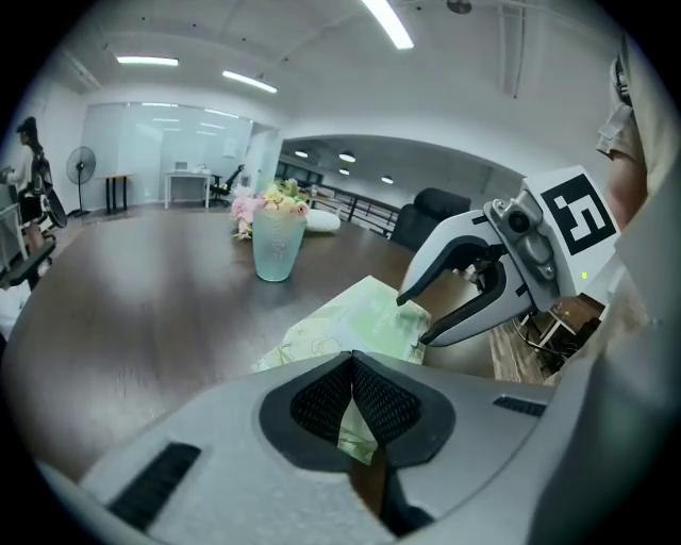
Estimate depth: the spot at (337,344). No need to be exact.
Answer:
12 centimeters.
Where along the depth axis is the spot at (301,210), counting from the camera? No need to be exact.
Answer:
38 centimeters.
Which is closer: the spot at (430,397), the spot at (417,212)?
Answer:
The spot at (430,397).
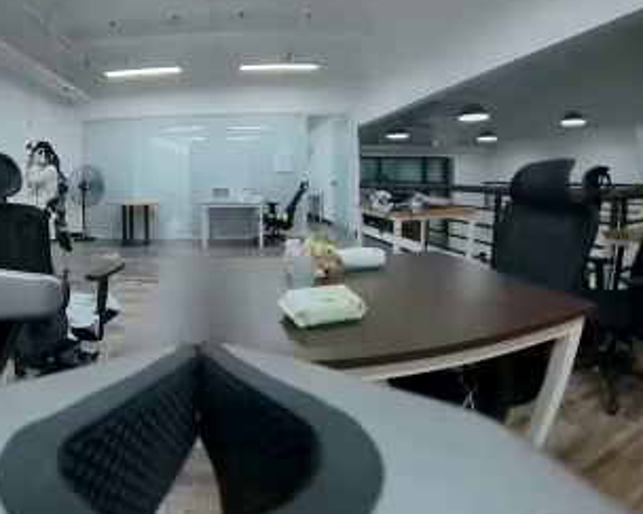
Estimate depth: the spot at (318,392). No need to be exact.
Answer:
8 centimeters.
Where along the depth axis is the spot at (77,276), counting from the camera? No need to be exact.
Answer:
305 centimeters.
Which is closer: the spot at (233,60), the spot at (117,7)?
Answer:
The spot at (117,7).
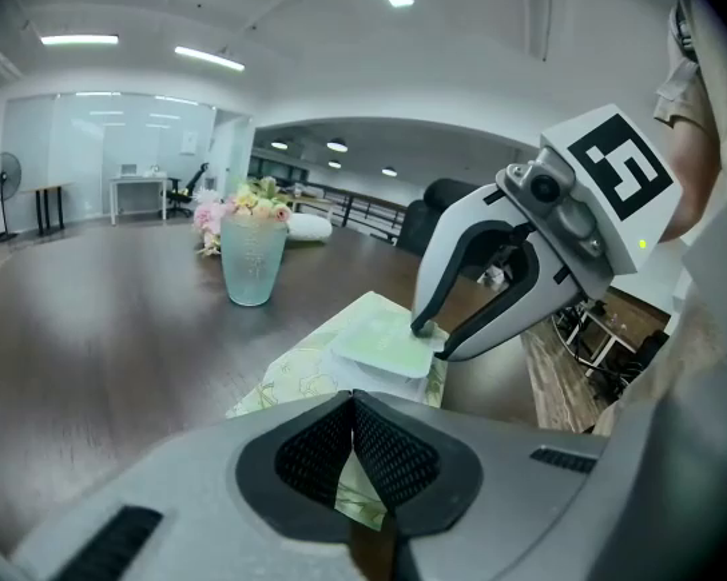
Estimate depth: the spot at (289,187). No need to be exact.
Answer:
237 centimeters.
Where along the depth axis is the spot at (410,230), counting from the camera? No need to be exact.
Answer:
101 centimeters.
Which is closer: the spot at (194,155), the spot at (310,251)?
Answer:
The spot at (310,251).
